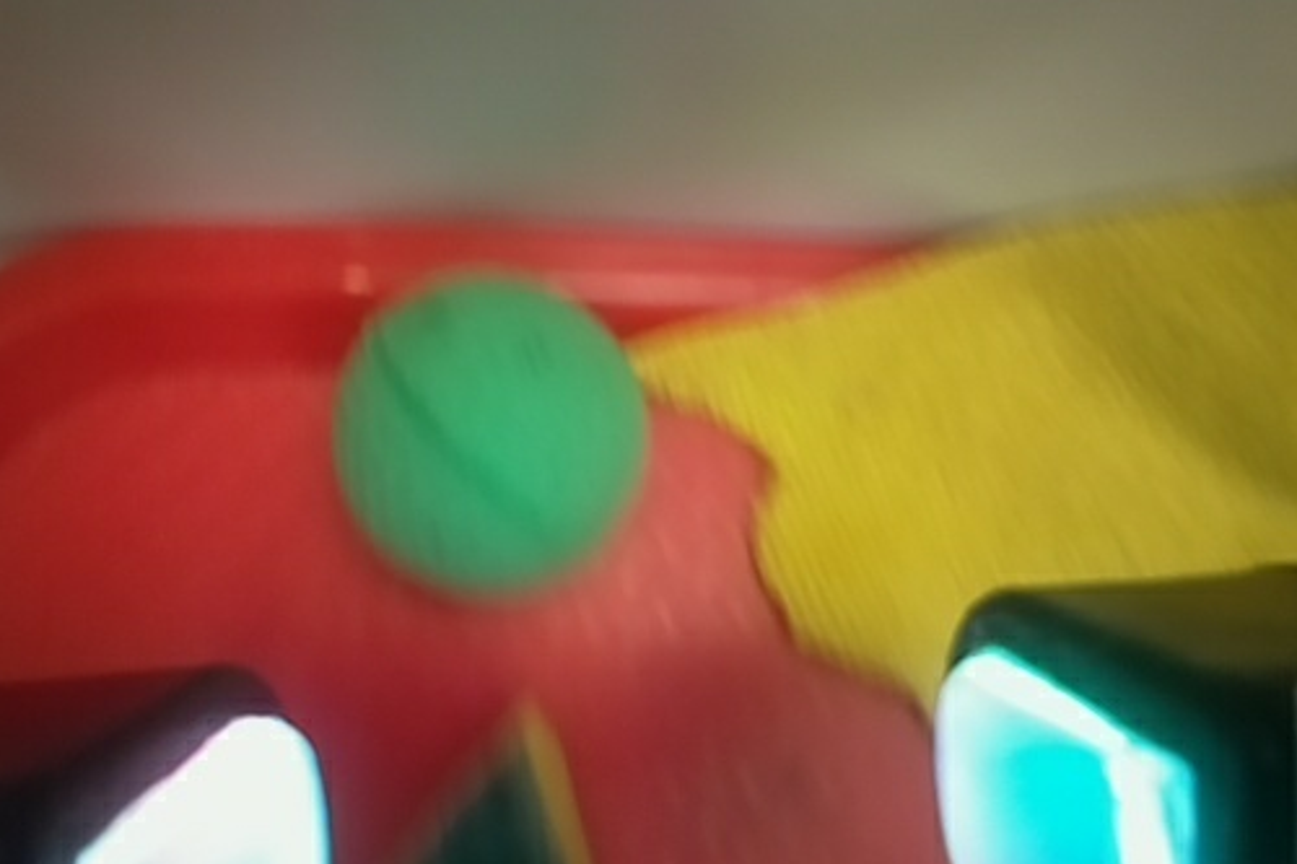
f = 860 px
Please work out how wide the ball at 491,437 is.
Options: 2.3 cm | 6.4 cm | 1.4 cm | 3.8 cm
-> 3.8 cm
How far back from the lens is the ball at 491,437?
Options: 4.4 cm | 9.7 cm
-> 9.7 cm
